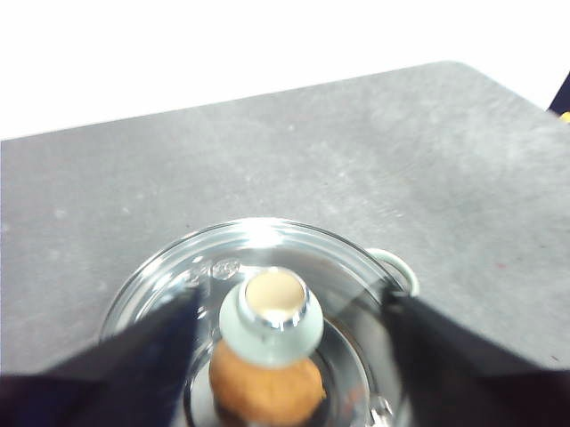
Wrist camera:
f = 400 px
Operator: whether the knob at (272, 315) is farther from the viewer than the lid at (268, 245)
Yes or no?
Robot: No
